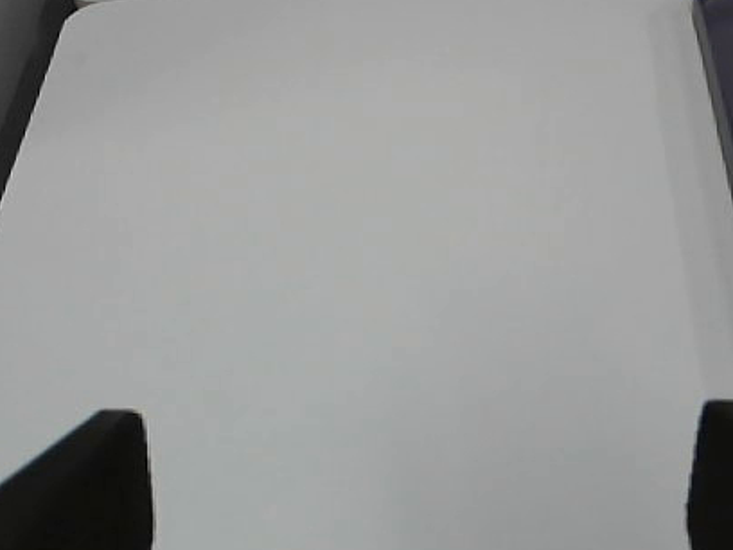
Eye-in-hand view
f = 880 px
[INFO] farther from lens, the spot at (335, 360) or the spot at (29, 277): The spot at (29, 277).
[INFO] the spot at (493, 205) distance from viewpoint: 514 mm.
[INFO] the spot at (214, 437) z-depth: 443 mm.
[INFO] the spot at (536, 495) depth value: 395 mm.
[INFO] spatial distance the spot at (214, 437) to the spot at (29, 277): 172 mm.
